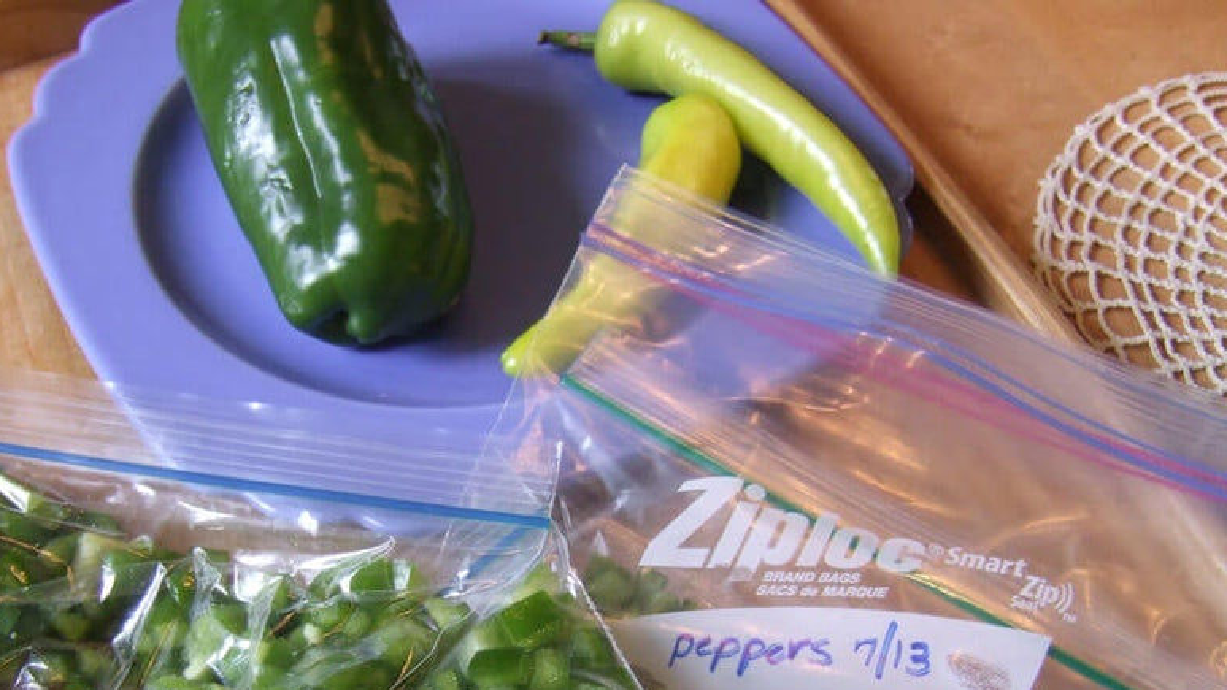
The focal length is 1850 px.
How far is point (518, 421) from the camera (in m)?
0.444
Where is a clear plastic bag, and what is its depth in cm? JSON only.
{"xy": [223, 582], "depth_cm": 41.8}
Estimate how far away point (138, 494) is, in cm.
43.6
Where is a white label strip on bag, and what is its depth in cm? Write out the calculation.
Location: (838, 662)
Endpoints: (619, 646), (1035, 678)
Span in the image = √((1035 - 619)² + (678 - 646)²) = 417 px
Physical span ≈ 9.0 cm
Distance from the camera = focal length × physical span / span in the image = 1850 × 9.0 / 417 = 39.9 cm
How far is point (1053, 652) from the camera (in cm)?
40.4
